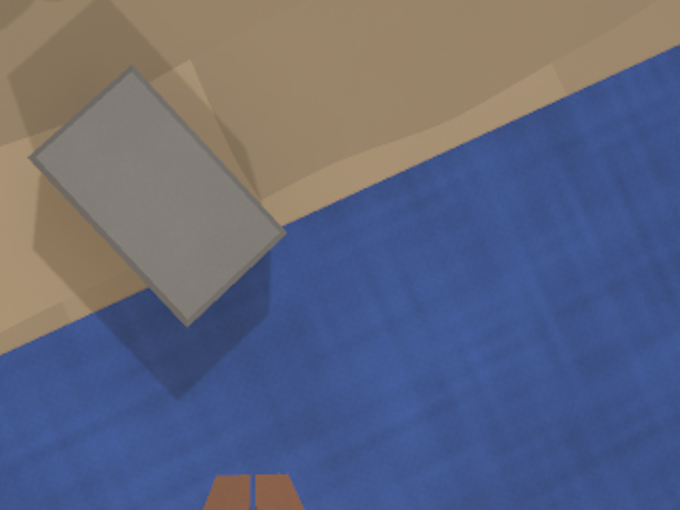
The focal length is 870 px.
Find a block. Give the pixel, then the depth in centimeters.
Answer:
[157, 195], 20.3 centimeters

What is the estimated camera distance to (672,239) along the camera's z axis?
0.263m

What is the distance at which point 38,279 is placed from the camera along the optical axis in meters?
0.223

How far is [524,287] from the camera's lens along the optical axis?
25.3 cm

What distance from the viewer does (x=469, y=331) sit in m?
0.249

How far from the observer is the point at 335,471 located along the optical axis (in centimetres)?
24.0

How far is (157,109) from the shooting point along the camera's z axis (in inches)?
8.02

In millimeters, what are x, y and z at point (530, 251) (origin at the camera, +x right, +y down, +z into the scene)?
(53, -1, 253)

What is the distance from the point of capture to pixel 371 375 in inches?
9.55

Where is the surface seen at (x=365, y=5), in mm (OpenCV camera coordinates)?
(7, -70, 244)

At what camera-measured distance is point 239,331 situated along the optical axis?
0.235 metres
